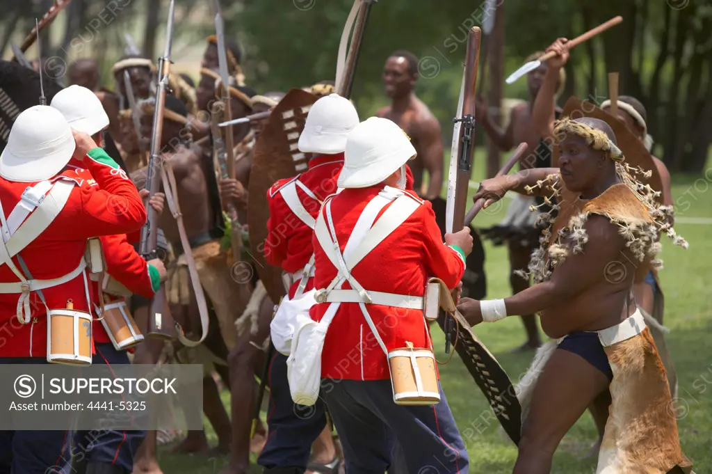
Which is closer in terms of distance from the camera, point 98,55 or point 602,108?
point 602,108

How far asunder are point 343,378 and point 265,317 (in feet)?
11.8

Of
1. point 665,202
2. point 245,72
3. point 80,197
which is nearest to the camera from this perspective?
point 80,197

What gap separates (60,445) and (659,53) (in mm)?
39999

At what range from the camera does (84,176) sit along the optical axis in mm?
9164

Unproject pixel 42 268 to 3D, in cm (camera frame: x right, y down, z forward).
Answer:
(-134, 13, 908)

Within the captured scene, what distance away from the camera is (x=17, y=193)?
8.84 meters

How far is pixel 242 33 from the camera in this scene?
181ft

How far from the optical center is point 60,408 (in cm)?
949

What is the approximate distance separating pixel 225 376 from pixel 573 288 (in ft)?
17.9

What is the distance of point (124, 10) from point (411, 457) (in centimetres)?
4998

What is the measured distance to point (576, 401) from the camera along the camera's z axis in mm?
8953

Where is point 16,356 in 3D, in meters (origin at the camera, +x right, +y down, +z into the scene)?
(-1.46, 0.51, 9.16)

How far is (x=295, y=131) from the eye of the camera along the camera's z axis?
1135 centimetres

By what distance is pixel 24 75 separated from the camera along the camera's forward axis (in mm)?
11992

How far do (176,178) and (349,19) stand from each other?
189 centimetres

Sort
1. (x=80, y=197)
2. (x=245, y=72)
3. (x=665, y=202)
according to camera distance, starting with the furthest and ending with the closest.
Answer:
1. (x=245, y=72)
2. (x=665, y=202)
3. (x=80, y=197)

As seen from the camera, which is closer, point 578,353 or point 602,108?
point 578,353

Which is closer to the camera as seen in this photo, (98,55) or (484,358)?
(484,358)

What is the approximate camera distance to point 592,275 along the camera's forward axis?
8898 millimetres

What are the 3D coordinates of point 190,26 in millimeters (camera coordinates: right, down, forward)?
(-5613, -7108, 72187)

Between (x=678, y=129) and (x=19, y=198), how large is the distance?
134ft

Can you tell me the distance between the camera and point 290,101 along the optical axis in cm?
1137
